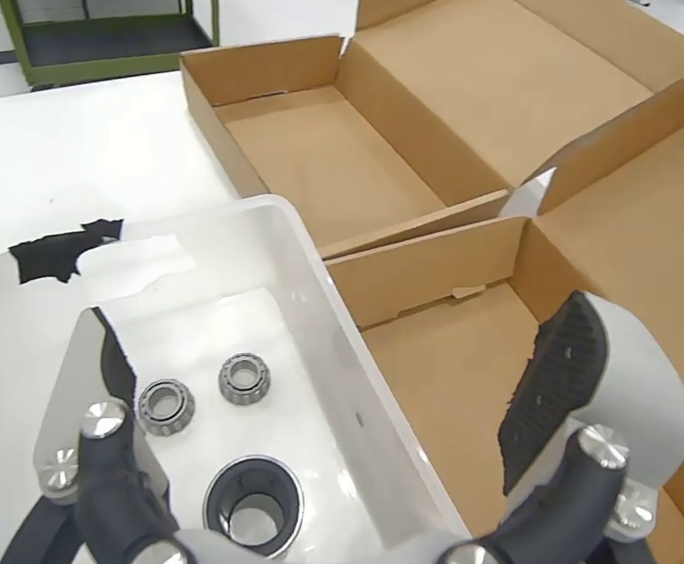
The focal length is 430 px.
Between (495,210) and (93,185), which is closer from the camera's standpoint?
(495,210)

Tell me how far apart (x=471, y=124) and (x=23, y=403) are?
45.9 cm

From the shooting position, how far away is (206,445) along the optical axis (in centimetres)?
29.0

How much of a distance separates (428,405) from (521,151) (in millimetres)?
263

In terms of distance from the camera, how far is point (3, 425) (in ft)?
0.637

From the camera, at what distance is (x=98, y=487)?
0.234ft

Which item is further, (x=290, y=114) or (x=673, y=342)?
(x=290, y=114)

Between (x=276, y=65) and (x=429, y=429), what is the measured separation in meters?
0.446

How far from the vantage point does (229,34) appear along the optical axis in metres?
1.798

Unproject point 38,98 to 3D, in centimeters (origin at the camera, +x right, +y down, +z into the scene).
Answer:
(-36.2, -21.7, 48.4)

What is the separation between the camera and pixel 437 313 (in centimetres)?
37.6

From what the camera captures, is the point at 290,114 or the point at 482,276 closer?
the point at 482,276

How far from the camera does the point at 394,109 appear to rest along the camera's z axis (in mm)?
494

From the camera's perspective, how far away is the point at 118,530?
66 mm

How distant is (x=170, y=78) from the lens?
0.540 m

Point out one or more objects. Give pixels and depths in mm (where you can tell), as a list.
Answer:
- dark sleeve (252, 504): 272 mm
- clear bin (309, 256)

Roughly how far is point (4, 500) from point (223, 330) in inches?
7.23

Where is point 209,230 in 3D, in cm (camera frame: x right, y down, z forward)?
(-9.6, -3.5, 29.9)
